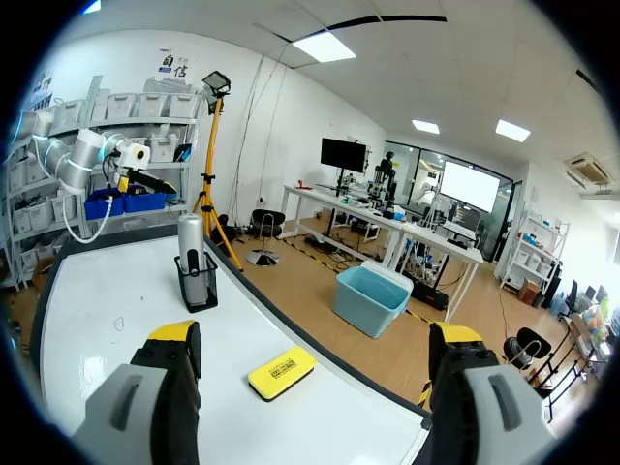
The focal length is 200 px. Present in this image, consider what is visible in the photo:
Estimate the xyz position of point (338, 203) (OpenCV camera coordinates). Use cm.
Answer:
(24.2, -34.0, 206.1)

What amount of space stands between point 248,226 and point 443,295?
2790 millimetres

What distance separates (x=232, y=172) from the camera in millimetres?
2479

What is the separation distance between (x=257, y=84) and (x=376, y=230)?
126.70 inches

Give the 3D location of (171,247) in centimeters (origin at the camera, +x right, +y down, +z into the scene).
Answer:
(-46.8, 3.4, 55.0)

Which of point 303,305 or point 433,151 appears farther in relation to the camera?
point 433,151

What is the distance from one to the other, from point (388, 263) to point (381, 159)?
4.61 meters

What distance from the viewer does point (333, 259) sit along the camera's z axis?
2.54 m

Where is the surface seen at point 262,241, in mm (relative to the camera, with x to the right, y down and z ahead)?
(-689, 59, 2604)

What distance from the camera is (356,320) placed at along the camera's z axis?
4.712 ft

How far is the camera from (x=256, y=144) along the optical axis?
257.8 cm

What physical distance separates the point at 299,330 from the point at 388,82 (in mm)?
3453

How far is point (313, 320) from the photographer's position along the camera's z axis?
1.47m

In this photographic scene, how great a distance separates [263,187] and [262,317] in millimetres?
2806

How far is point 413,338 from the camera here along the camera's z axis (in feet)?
4.54

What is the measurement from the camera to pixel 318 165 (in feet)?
12.10

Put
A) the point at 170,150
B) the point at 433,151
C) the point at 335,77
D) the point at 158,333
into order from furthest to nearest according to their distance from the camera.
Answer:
1. the point at 433,151
2. the point at 335,77
3. the point at 170,150
4. the point at 158,333

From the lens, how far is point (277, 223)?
73.85 inches

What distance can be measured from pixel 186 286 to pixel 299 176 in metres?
3.33

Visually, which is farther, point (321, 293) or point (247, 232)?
point (247, 232)

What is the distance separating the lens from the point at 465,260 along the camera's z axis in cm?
128.2

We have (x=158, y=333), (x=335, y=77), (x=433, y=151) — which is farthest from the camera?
(x=433, y=151)

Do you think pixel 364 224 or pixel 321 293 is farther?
pixel 364 224
